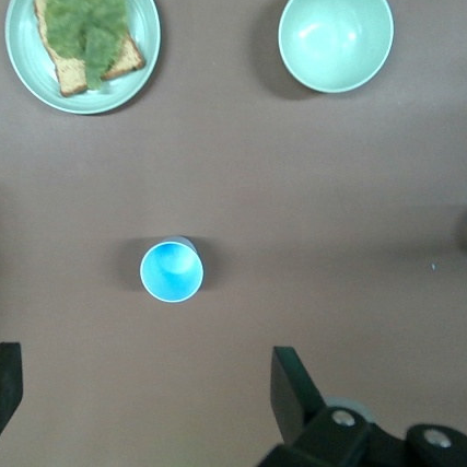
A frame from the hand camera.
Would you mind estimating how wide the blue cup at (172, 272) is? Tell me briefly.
Maybe 85 millimetres.
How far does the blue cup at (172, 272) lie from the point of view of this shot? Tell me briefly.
590 millimetres or so.
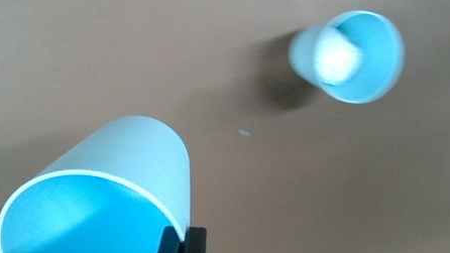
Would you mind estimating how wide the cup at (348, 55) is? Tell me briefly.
Maybe 88 millimetres.
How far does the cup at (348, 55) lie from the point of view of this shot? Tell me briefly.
381 millimetres or so.
